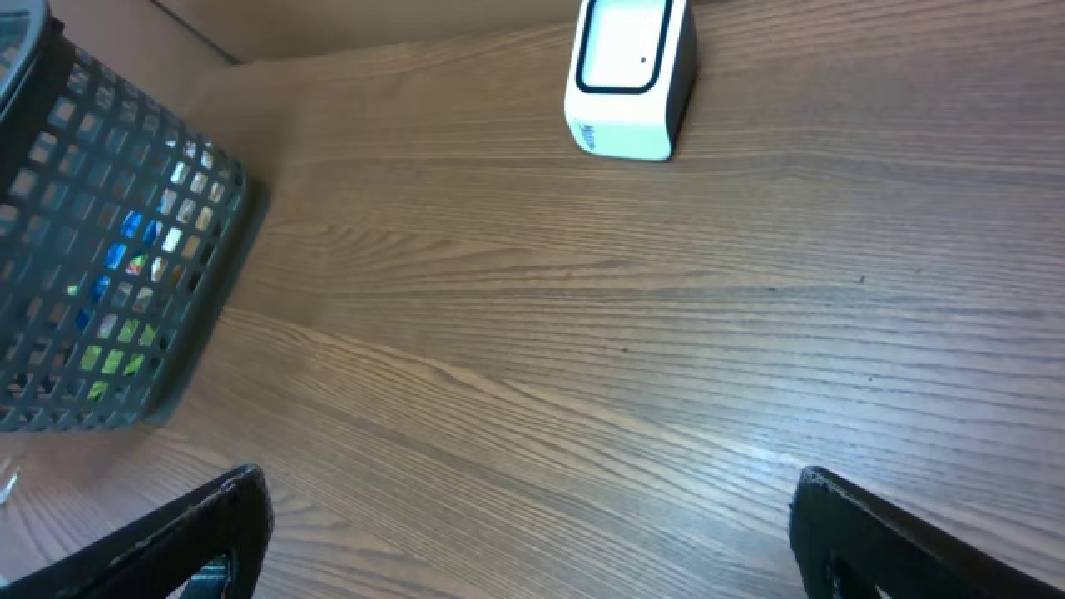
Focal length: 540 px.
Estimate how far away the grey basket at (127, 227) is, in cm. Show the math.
Actual size ~ 37.6 cm
Edge pixels: (126, 82), (126, 425)
Size in pixels = 425 - 82 = 343 px
Distance from the camera = focal length * actual size / size in pixels = 540 * 37.6 / 343 = 59.2 cm
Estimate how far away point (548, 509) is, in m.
0.414
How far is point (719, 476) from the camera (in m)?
0.367
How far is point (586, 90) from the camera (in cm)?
43.9
